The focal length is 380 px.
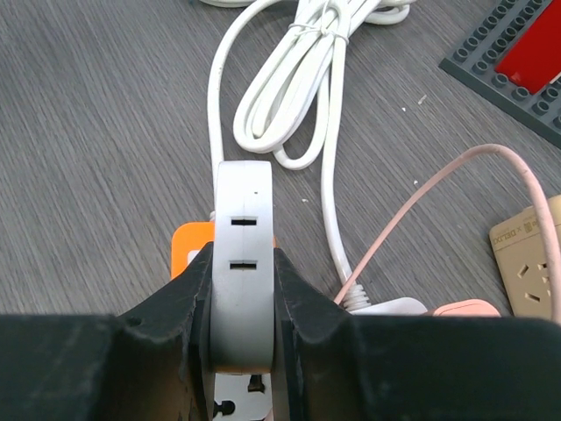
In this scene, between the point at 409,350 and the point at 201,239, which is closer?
the point at 409,350

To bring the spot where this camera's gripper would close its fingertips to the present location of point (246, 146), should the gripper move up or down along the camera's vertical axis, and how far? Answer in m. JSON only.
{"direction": "up", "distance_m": 0.053}

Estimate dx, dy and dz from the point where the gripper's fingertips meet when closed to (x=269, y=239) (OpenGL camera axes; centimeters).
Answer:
(1.1, 0.9, 4.4)

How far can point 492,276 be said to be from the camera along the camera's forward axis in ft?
0.743

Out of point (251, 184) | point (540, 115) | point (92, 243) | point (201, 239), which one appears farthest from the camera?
point (540, 115)

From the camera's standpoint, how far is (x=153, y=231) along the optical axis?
0.204m

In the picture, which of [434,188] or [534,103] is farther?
[534,103]

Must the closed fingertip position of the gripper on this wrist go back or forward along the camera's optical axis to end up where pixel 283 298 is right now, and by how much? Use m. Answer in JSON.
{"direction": "back", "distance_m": 0.055}

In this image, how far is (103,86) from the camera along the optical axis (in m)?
0.235

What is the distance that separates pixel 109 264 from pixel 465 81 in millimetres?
268

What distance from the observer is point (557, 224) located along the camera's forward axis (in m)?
0.186

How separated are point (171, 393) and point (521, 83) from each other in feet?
1.001

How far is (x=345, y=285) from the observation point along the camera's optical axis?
0.610 ft

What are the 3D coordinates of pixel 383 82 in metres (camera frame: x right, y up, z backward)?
(0.072, 0.090, -0.273)

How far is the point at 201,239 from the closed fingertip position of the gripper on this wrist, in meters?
0.033

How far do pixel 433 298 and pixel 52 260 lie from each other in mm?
207

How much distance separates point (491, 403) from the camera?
0.031m

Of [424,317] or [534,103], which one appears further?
[534,103]

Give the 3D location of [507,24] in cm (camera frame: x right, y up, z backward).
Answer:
(17.3, 14.3, -30.3)

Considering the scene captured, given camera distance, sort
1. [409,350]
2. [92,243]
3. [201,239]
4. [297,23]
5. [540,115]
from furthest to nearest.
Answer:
[540,115]
[297,23]
[92,243]
[201,239]
[409,350]

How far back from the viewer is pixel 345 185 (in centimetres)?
23.5

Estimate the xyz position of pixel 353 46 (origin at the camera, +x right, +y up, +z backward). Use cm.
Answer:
(5.3, 12.1, -28.2)

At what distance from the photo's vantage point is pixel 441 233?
0.232 meters

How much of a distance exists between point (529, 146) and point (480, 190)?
57 millimetres

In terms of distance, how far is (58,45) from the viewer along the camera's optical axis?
0.242m
